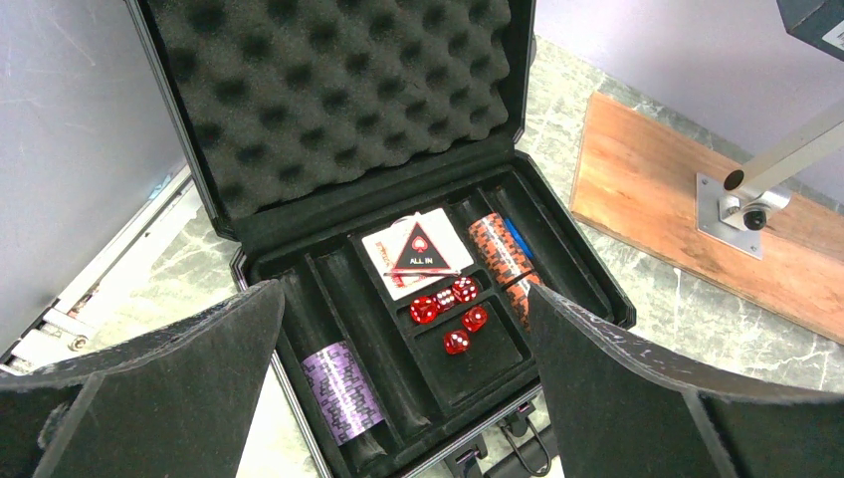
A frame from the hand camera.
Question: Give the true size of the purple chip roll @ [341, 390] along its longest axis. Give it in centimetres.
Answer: 6.7 centimetres

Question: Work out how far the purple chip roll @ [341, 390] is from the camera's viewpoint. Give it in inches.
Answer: 12.5 inches

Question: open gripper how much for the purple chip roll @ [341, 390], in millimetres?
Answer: 37 millimetres

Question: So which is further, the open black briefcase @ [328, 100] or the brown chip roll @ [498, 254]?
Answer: the brown chip roll

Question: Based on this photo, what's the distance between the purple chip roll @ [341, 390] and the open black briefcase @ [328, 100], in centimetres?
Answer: 22.7 centimetres

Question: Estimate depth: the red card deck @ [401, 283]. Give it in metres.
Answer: 0.390 metres

